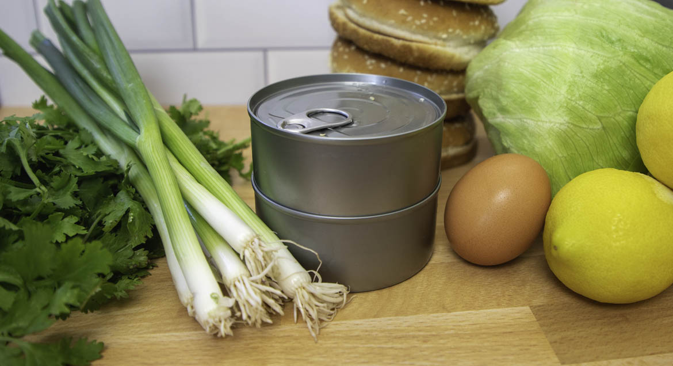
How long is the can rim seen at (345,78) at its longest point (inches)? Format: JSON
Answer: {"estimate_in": 3.5}
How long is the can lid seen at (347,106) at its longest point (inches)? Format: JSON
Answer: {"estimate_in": 3.4}
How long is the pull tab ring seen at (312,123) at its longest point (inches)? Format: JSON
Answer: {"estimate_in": 1.2}
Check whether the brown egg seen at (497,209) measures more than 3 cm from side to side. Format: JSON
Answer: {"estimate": true}
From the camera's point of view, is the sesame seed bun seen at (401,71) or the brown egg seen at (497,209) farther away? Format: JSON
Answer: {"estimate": "sesame seed bun"}
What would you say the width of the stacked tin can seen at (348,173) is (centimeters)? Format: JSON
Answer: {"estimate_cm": 8.3}
